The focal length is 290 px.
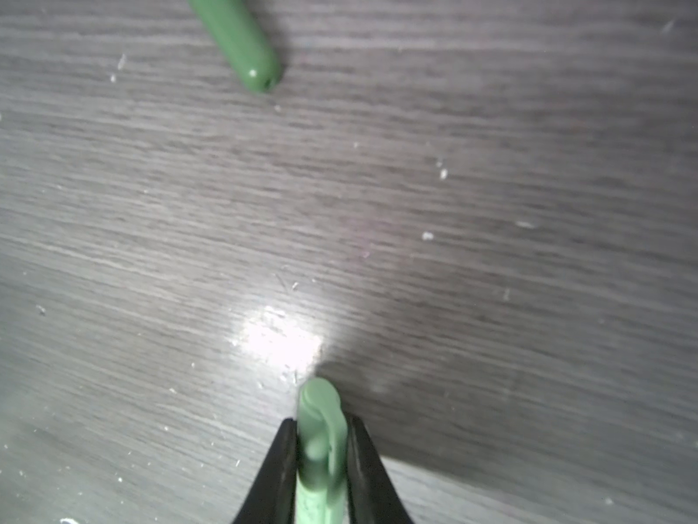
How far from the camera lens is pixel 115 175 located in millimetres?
91

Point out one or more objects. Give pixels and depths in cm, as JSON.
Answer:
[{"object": "grey wood-grain tabletop", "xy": [513, 181], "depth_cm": 7.0}]

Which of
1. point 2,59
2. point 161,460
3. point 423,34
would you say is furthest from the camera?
point 161,460

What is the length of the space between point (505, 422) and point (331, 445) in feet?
0.159

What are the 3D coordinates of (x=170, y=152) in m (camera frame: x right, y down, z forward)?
(-0.055, -0.031, 0.085)

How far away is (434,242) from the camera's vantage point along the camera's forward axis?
77 mm

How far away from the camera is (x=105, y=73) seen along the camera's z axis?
0.273 feet

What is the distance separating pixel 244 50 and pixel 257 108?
0.013 m

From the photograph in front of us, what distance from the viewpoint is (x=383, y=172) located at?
7.5cm

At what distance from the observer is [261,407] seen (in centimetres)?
10.1

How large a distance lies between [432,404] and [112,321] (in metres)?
0.119

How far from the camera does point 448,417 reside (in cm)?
8.8

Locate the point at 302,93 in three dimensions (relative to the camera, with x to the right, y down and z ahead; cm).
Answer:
(-1.2, -4.0, 7.4)

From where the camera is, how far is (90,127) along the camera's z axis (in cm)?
8.9

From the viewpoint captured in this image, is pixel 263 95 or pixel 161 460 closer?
pixel 263 95

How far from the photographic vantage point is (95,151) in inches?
3.55

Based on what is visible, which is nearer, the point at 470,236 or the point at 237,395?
the point at 470,236
